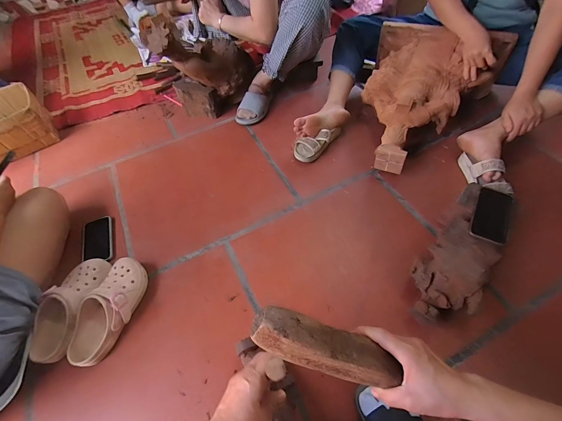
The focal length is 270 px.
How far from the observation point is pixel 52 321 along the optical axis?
2.114 feet

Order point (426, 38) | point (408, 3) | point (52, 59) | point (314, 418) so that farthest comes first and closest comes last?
point (52, 59) > point (408, 3) > point (426, 38) > point (314, 418)

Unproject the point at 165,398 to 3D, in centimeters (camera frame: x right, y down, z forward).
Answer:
(-24.5, 40.1, 58.1)

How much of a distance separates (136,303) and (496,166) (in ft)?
3.386

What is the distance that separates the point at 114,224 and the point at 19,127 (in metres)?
0.577

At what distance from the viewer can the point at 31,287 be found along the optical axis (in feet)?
2.175

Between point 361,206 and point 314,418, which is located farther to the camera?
point 361,206

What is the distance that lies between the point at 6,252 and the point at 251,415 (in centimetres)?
69.4

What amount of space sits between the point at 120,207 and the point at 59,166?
0.361m

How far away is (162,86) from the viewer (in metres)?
1.292

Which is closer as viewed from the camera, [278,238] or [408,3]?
[278,238]

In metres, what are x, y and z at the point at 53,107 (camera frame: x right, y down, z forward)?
(-1.043, -0.475, 1.252)

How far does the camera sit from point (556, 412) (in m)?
0.292

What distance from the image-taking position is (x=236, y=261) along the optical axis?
744 mm

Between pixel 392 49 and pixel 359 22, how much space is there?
0.558 feet

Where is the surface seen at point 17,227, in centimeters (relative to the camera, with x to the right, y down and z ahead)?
(-64.9, 4.2, 67.0)

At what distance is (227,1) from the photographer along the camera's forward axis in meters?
1.109

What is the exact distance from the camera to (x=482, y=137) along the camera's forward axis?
2.609ft

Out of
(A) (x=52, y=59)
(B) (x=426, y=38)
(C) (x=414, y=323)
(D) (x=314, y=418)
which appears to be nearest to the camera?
(D) (x=314, y=418)

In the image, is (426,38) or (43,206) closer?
(43,206)

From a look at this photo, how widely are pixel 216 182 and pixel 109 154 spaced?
474mm

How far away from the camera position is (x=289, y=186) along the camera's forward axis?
889 millimetres

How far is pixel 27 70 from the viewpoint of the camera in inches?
57.64
